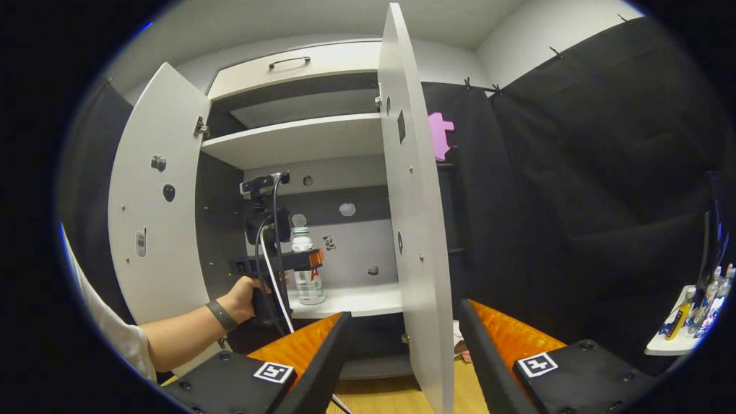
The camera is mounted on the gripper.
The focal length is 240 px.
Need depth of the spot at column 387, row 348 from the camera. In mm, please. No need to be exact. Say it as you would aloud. Five hundred seventeen millimetres.
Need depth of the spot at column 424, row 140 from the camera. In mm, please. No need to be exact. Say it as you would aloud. One hundred ninety-one millimetres.
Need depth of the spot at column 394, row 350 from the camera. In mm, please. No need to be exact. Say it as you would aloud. Five hundred two millimetres.
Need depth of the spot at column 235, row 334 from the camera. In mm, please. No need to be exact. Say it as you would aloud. Four hundred ninety-two millimetres.
